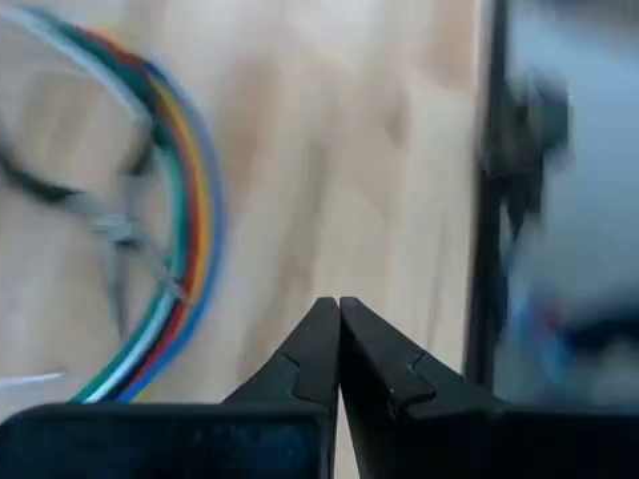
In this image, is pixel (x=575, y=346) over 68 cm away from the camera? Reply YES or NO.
NO
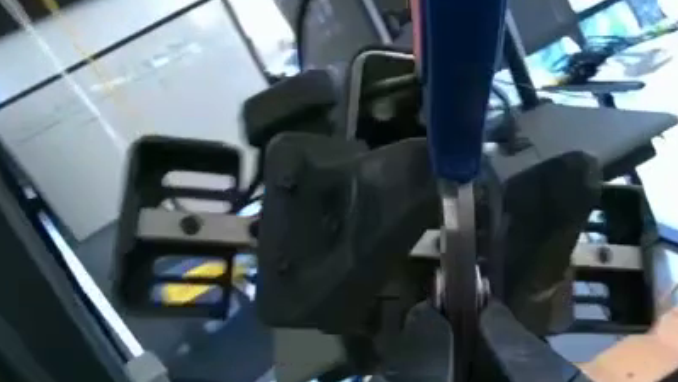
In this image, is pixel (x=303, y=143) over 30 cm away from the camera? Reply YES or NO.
NO
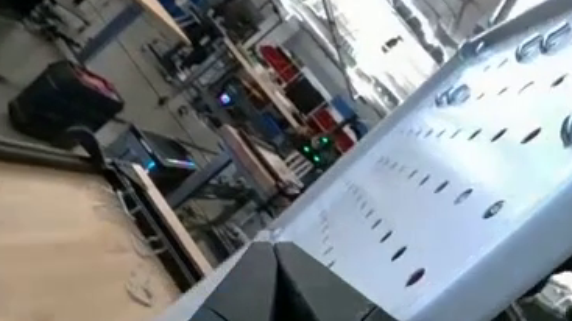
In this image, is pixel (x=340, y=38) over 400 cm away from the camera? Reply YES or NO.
YES
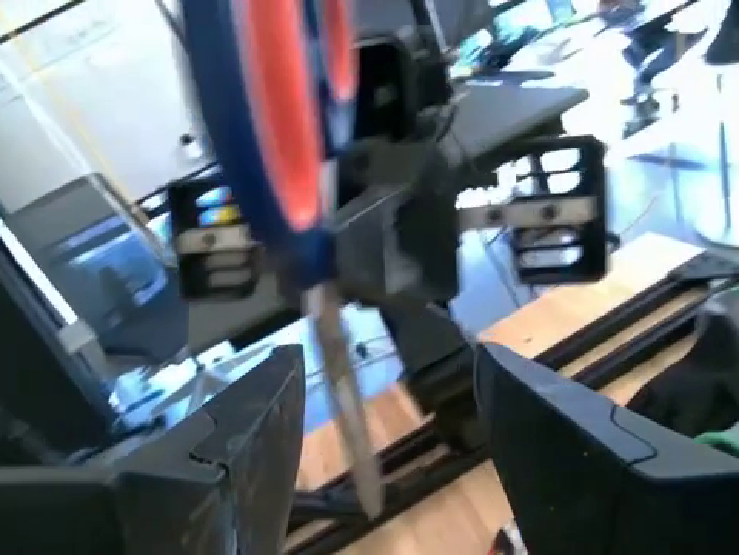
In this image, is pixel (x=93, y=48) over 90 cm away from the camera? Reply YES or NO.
YES
